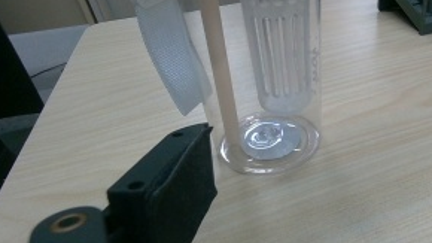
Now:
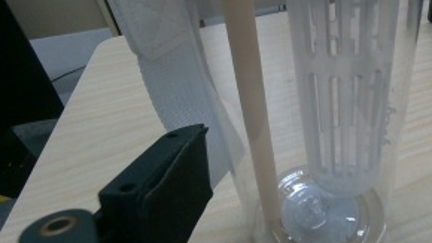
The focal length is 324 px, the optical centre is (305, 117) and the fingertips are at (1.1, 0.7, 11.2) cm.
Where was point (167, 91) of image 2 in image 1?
[156, 34]
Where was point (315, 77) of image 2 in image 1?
[255, 19]
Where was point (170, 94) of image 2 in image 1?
[157, 36]
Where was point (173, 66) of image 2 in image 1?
[159, 15]
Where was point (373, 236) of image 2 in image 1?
[307, 148]
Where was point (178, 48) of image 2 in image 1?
[163, 3]
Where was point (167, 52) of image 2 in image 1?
[156, 4]
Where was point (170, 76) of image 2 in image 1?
[158, 23]
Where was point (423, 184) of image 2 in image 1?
[351, 120]
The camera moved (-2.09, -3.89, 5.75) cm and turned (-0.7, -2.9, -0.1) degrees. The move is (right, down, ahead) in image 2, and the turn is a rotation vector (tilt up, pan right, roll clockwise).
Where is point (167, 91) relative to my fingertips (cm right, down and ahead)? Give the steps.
Same point in image 1: (156, 34)
Lens distortion: small
Corrected for the turn = (156, 34) rotated by (0.7, 2.9, 0.1) degrees = (175, 31)
Disparity in y = 31 - 91 = -60 px
Pixels from centre = 31 - 117 = -86 px
Depth = (focal length * move down - pixels from centre * move ahead) / disparity = (324 * (-3.89) - (-86) * 5.75) / (-60) = (-1260.36 - (-494.5)) / (-60) = -765.86 / (-60) = 12.8 cm
Right of the camera = (x - centre x) * depth / focal length = (167 - 305) * 12.8 / 324 = -5.5 cm
Down from the camera = (y - centre y) * depth / focal length = (91 - 117) * 12.8 / 324 = -1.0 cm
From the fingertips = (right, down, depth) - fingertips = (-5.5, -1.0, 12.8) - (1.1, 0.7, 11.2) = (-6.6, -1.7, 1.6) cm
If I closed now, would that point be between the fingertips? no
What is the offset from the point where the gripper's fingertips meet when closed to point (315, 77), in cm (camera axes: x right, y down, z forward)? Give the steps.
Same point in image 1: (255, 19)
Lens distortion: small
Corrected for the turn = (255, 19) rotated by (0.7, 2.9, 0.1) degrees = (272, 15)
Disparity in y = 15 - 77 = -62 px
Pixels from centre = 15 - 117 = -102 px
Depth = (focal length * move down - pixels from centre * move ahead) / disparity = (324 * (-3.89) - (-102) * 5.75) / (-62) = (-1260.36 - (-586.5)) / (-62) = -673.86 / (-62) = 10.9 cm
Right of the camera = (x - centre x) * depth / focal length = (315 - 305) * 10.9 / 324 = 0.3 cm
Down from the camera = (y - centre y) * depth / focal length = (77 - 117) * 10.9 / 324 = -1.3 cm
From the fingertips = (right, down, depth) - fingertips = (0.3, -1.3, 10.9) - (1.1, 0.7, 11.2) = (-0.8, -2.0, -0.3) cm
If I closed now, would that point be between the fingertips? no
